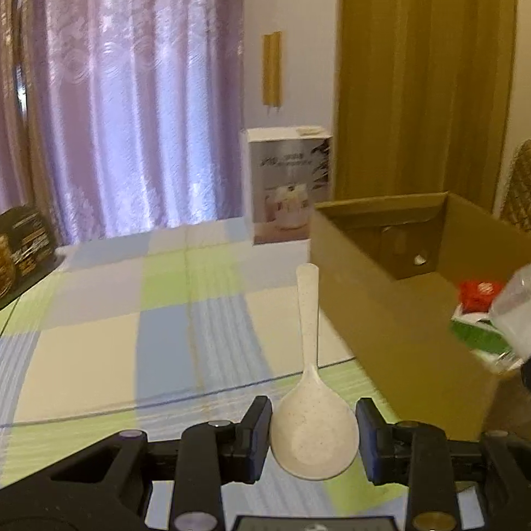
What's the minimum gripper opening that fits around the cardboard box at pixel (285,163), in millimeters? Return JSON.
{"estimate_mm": 141}

